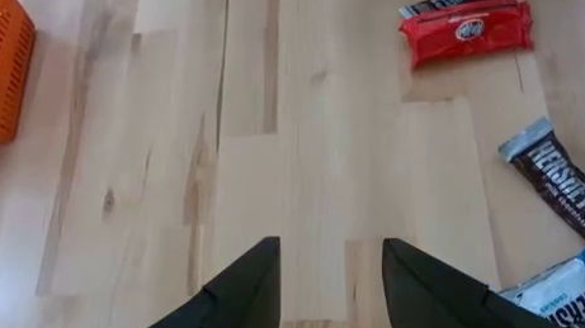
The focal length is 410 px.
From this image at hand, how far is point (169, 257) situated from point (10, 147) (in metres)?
0.185

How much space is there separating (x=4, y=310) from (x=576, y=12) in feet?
1.485

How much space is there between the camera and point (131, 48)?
36.0 centimetres

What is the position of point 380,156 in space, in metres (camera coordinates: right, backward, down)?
(0.058, -0.273, -0.005)

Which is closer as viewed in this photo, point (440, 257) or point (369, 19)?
point (440, 257)

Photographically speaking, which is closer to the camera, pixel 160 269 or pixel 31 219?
pixel 160 269

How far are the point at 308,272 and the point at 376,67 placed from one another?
0.154m

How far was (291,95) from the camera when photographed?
0.306 meters

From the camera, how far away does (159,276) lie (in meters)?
0.272

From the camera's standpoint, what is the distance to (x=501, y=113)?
267 millimetres

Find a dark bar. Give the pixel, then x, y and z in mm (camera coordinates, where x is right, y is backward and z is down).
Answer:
(578, 193), at (159, -226, 16)

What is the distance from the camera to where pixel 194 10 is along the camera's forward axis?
362 millimetres

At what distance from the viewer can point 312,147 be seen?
28.6 cm

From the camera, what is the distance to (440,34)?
280 mm

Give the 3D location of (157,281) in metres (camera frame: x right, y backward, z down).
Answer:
(-0.090, -0.271, 0.079)

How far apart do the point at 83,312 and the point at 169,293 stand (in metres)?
0.064

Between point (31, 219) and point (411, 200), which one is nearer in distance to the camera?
point (411, 200)

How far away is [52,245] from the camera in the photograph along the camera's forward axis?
0.983 ft

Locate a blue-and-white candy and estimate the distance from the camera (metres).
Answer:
(566, 300), 0.202 metres
